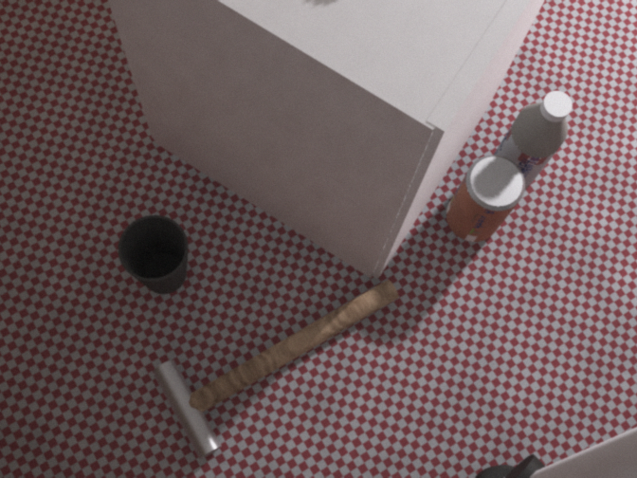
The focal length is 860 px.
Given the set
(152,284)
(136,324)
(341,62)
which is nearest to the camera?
(341,62)

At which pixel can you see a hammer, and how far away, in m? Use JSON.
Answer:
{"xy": [258, 367], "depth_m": 0.963}

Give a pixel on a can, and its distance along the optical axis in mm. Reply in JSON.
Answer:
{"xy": [485, 197], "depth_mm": 934}

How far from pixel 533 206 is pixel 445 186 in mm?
112

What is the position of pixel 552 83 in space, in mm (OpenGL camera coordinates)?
(305, 202, -1119)

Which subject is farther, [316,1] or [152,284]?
[152,284]

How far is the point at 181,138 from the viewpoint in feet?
3.253

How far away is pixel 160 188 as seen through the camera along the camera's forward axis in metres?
1.048

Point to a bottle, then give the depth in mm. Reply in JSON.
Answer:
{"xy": [536, 135], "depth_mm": 932}

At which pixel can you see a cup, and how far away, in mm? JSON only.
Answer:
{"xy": [154, 253], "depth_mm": 1013}

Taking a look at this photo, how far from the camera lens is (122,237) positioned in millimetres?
922

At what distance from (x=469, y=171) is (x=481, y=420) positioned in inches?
11.24

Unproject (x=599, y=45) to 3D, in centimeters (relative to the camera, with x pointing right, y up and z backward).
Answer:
(37.4, 25.8, -114.1)

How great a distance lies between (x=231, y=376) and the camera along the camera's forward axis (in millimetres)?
959

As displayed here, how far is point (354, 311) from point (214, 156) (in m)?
0.237

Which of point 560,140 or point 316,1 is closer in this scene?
point 316,1

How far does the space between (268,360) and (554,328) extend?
34.1 cm

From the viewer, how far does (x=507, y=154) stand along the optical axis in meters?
0.996

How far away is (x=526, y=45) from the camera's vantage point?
1134 mm

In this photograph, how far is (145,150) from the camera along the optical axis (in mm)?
1062

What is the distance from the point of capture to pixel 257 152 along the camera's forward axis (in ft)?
2.899
